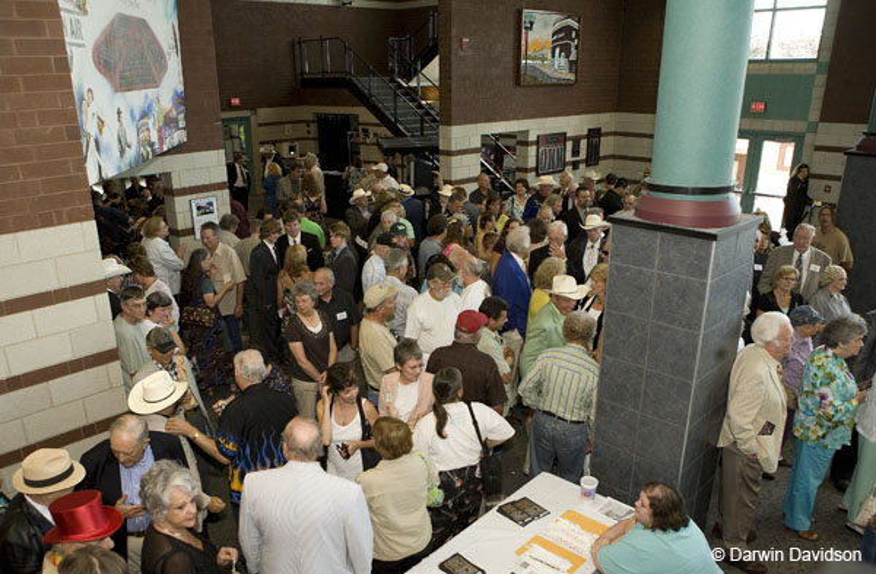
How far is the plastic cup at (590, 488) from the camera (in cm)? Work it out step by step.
Edge pixels: (589, 475), (589, 500)
Physical span ≈ 16.6 cm
Apparent span = 500 - 475 = 25 px
Focal length ≈ 620 px
Depth = focal length × physical span / apparent span = 620 × 16.6 / 25 = 411.7 cm
